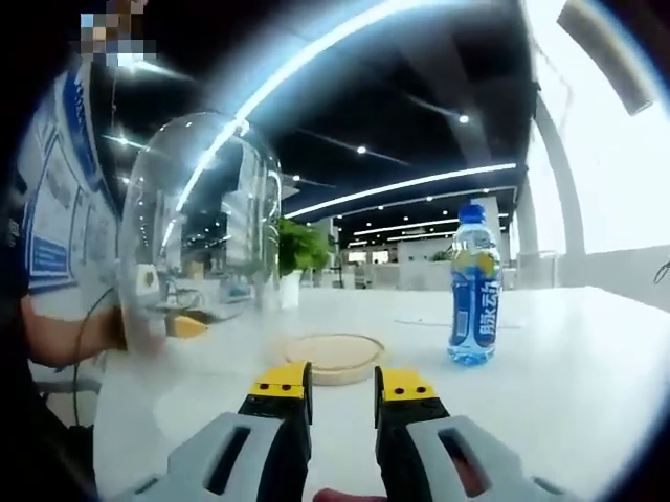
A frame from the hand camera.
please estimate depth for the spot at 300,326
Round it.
Its depth is about 0.50 meters.
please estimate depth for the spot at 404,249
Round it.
Its depth is about 4.98 meters.
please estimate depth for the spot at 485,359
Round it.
Its depth is about 0.22 meters.
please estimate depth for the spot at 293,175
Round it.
Its depth is about 3.82 meters.
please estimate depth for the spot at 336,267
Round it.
Its depth is about 4.57 meters.
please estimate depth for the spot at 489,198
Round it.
Its depth is about 4.05 meters.
